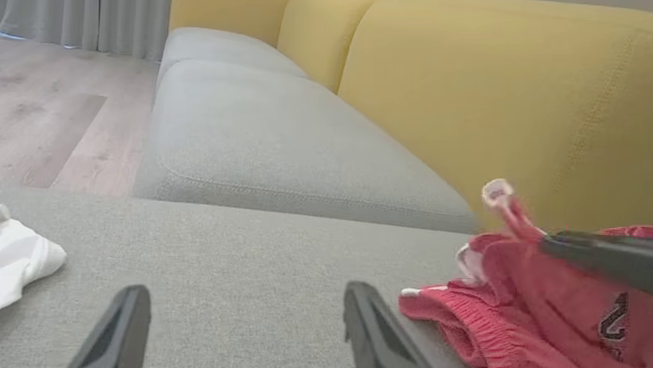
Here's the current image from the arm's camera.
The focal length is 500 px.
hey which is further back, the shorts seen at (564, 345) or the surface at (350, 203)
The farther one is the surface at (350, 203).
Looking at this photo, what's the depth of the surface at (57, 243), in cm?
37.0cm.
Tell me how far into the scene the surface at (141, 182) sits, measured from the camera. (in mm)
733mm or so.
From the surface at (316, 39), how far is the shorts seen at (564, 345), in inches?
About 70.2in.
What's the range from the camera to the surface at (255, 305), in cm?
Roughly 35.4cm.
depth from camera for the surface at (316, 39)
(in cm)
The surface at (316, 39) sits about 197.4cm away.
